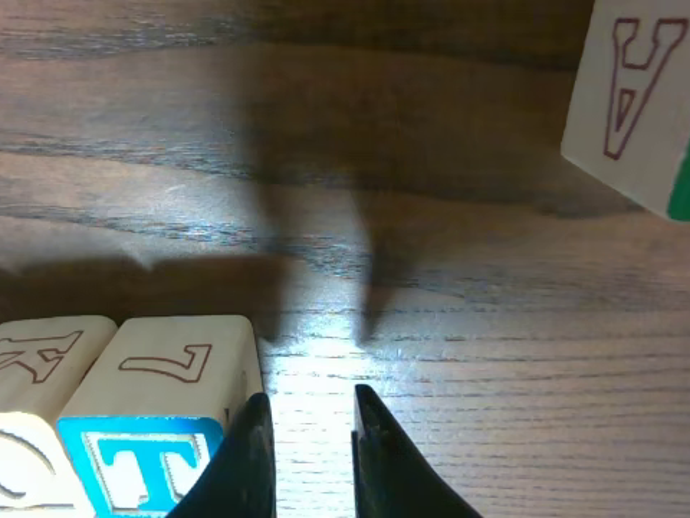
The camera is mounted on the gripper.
Q: Find the offset of the pale block seen at 174,379 from the fingertip point, expressed in the gripper frame. Roughly is fine.
A: Left 1 inch, up 1 inch, back 0 inches
Q: What's the depth of the cube seen at 666,112 in this frame? Roughly is fine.
A: 2 inches
Q: How far laterally do the gripper fingers have to travel to be aligned with the cube seen at 666,112? Roughly is fine.
A: Right 2 inches
Q: Identify whether the end effector should move up or down in the wrist image to point at the cube seen at 666,112.
A: Up
